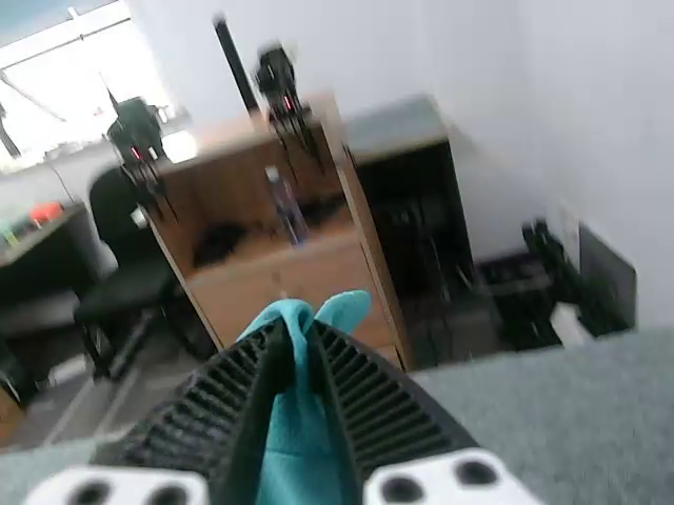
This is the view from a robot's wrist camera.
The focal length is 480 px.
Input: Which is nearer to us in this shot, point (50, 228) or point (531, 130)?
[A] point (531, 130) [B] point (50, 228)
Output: A
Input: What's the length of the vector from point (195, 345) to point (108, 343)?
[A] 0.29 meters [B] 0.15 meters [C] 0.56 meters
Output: C
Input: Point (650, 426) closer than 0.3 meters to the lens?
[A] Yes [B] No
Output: B
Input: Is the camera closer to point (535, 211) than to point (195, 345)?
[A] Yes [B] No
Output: A
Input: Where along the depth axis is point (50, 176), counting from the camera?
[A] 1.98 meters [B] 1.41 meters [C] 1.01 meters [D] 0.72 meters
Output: A
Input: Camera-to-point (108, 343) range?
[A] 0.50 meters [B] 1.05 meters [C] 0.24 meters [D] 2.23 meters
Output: D
